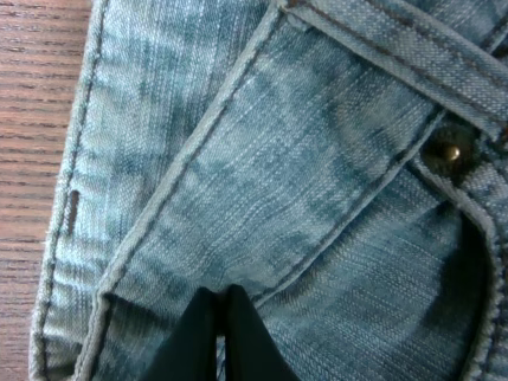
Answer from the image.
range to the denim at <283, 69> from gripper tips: 5.8cm
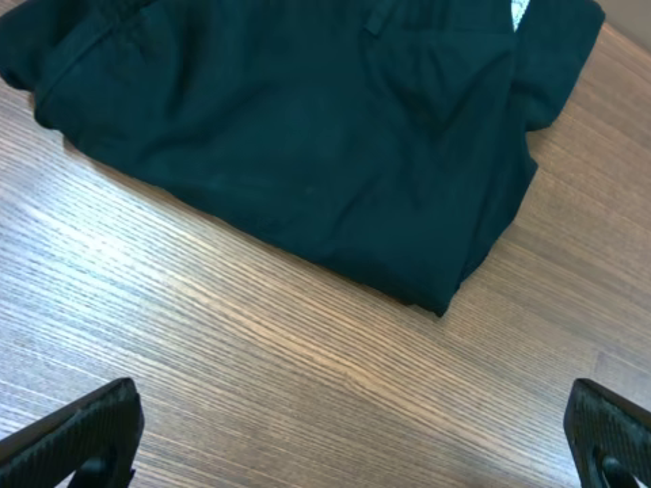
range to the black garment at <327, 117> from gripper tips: 18.8cm
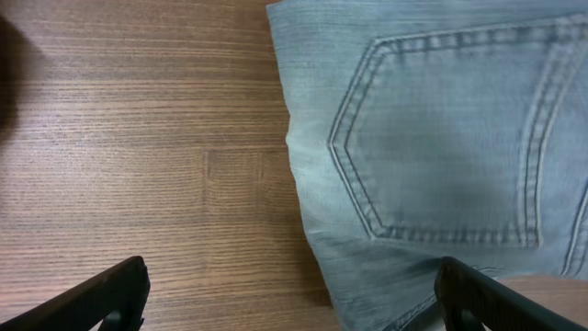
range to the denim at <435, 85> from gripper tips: 19.4cm
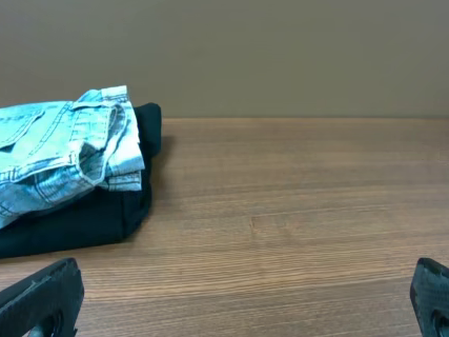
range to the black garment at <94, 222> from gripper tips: 26.8cm
